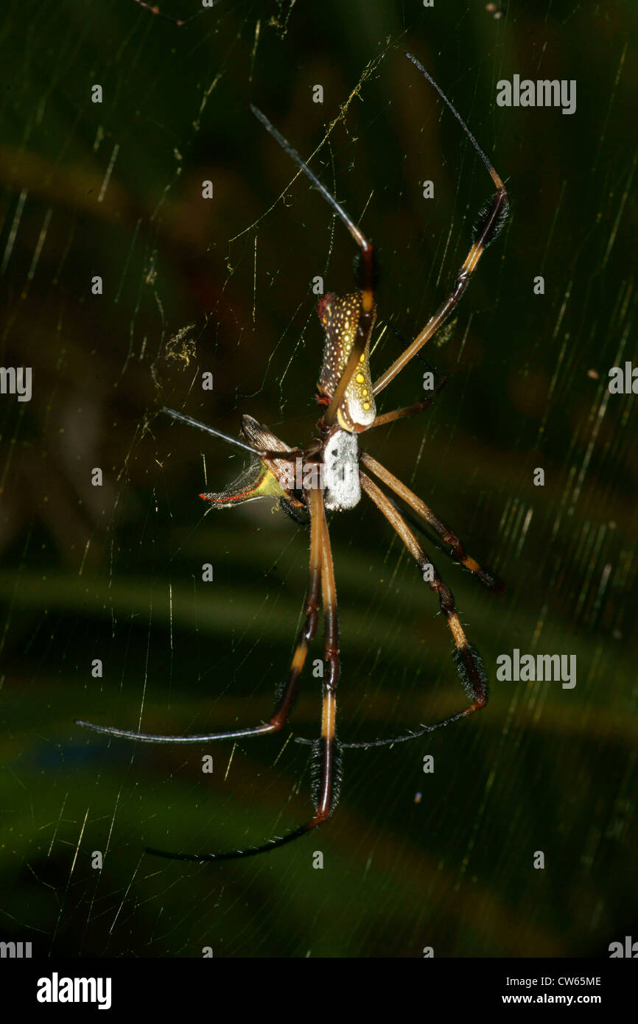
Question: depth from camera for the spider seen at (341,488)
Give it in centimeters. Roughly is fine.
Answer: 13

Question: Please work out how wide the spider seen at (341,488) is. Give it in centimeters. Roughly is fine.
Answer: 5

